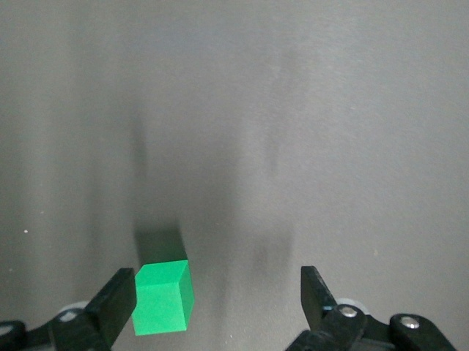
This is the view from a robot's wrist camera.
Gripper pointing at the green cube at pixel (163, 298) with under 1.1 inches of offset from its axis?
nope

